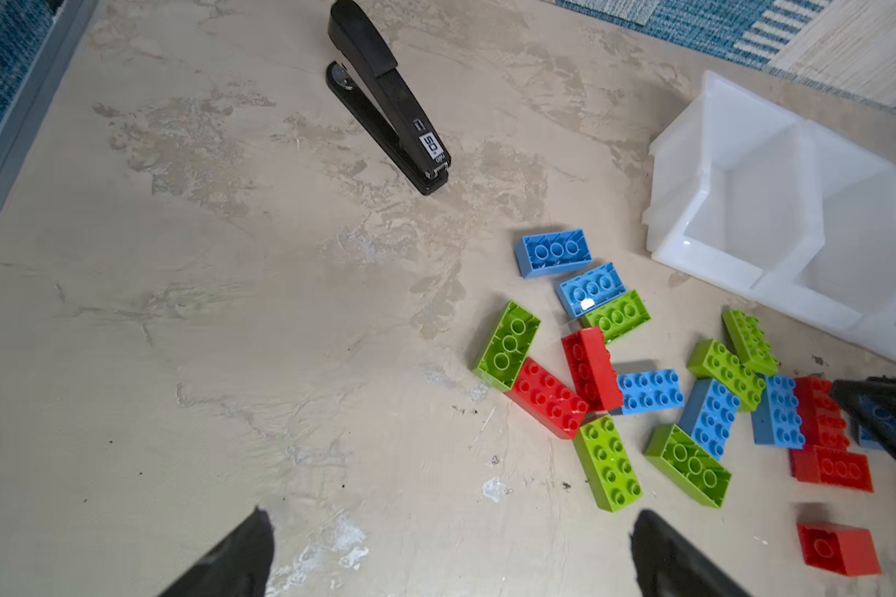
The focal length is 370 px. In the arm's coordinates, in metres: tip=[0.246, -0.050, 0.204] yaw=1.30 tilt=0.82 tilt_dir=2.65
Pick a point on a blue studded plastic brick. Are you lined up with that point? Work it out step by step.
Blue studded plastic brick: pixel (550, 253)
Where the gripper would land if it went straight down: (390, 477)
Error right in the image ≈ 0.133 m
Error up in the image ≈ 0.174 m
Image right, in the arm's axes = (cos(yaw), sin(yaw)) = (cos(1.30), sin(1.30)) = (0.267, 0.964)
Image up, in the arm's axes = (-sin(yaw), cos(yaw)) = (-0.964, 0.267)
Move = error right · image right + error up · image up = 0.133 · (0.267, 0.964) + 0.174 · (-0.964, 0.267) = (-0.132, 0.175) m
New position = tip + move = (0.246, -0.050) + (-0.132, 0.175) = (0.114, 0.125) m
Distance to move = √((-0.132)² + 0.175²) = 0.219 m
Lined up (within 0.02 m)? 0.219 ≥ 0.02, so no
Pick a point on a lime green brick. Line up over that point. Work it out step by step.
Lime green brick: pixel (675, 454)
Where the gripper would land if it went straight down: (390, 477)
Error right in the image ≈ 0.240 m
Error up in the image ≈ 0.013 m
Image right, in the arm's axes = (cos(yaw), sin(yaw)) = (cos(1.30), sin(1.30)) = (0.267, 0.964)
Image up, in the arm's axes = (-sin(yaw), cos(yaw)) = (-0.964, 0.267)
Move = error right · image right + error up · image up = 0.240 · (0.267, 0.964) + 0.013 · (-0.964, 0.267) = (0.052, 0.235) m
New position = tip + move = (0.246, -0.050) + (0.052, 0.235) = (0.298, 0.185) m
Distance to move = √(0.052² + 0.235²) = 0.241 m
Lined up already (within 0.02 m)? 0.241 ≥ 0.02, so no
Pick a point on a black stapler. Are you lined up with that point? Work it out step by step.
Black stapler: pixel (401, 130)
Where the gripper would land if it went straight down: (390, 477)
Error right in the image ≈ -0.005 m, after correcting for the viewing angle (in raw pixels, the point is right of the landing spot)
Error up in the image ≈ 0.260 m
Image right, in the arm's axes = (cos(yaw), sin(yaw)) = (cos(1.30), sin(1.30)) = (0.267, 0.964)
Image up, in the arm's axes = (-sin(yaw), cos(yaw)) = (-0.964, 0.267)
Move = error right · image right + error up · image up = -0.005 · (0.267, 0.964) + 0.260 · (-0.964, 0.267) = (-0.252, 0.065) m
New position = tip + move = (0.246, -0.050) + (-0.252, 0.065) = (-0.006, 0.015) m
Distance to move = √((-0.252)² + 0.065²) = 0.260 m
Lined up (within 0.02 m)? 0.260 ≥ 0.02, so no
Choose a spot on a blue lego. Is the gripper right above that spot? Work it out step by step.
Blue lego: pixel (776, 419)
Where the gripper would land if it went straight down: (390, 477)
Error right in the image ≈ 0.352 m
Error up in the image ≈ 0.040 m
Image right, in the arm's axes = (cos(yaw), sin(yaw)) = (cos(1.30), sin(1.30)) = (0.267, 0.964)
Image up, in the arm's axes = (-sin(yaw), cos(yaw)) = (-0.964, 0.267)
Move = error right · image right + error up · image up = 0.352 · (0.267, 0.964) + 0.040 · (-0.964, 0.267) = (0.055, 0.350) m
New position = tip + move = (0.246, -0.050) + (0.055, 0.350) = (0.301, 0.300) m
Distance to move = √(0.055² + 0.350²) = 0.354 m
Lined up (within 0.02 m)? 0.354 ≥ 0.02, so no
